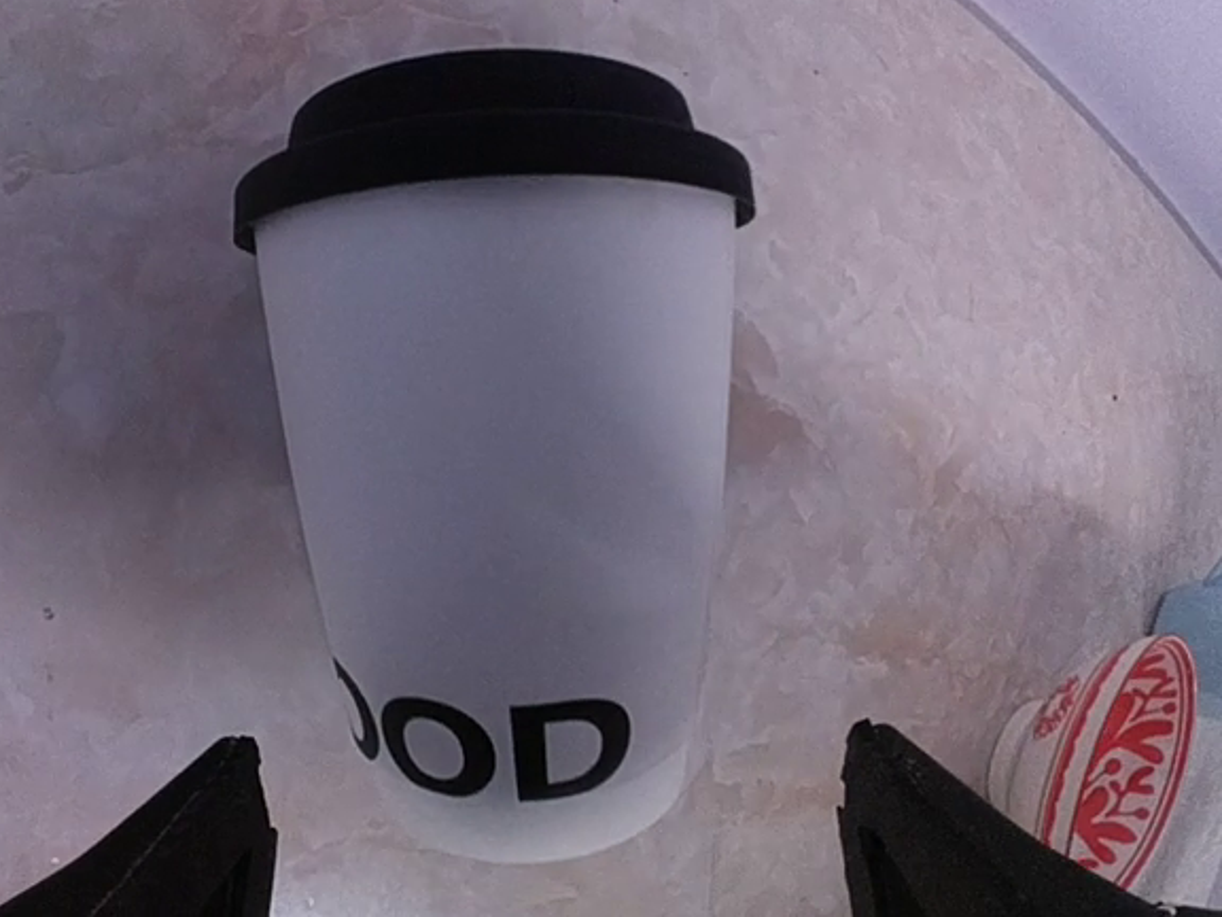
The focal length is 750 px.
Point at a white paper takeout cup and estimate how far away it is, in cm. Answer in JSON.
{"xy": [501, 514], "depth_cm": 9.2}
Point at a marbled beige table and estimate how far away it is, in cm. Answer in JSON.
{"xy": [56, 90], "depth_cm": 14.0}
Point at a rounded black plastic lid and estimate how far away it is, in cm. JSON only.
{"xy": [495, 132], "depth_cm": 8.5}
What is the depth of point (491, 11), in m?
0.182
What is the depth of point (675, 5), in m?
0.206
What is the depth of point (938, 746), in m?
0.222
